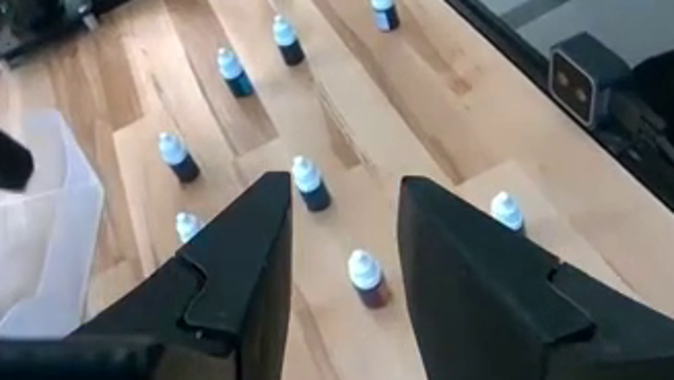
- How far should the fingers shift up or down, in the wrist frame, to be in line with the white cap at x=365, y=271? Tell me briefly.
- Estimate: 180 mm down.
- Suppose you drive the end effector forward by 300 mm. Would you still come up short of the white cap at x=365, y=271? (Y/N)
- N.
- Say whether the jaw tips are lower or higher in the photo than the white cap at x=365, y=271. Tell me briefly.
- In the photo, the jaw tips appear higher than the white cap at x=365, y=271.
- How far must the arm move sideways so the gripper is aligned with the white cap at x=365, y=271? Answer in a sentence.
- It's 31 mm right.
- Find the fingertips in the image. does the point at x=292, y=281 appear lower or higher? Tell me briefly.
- In the image, the point at x=292, y=281 appears lower than the fingertips.
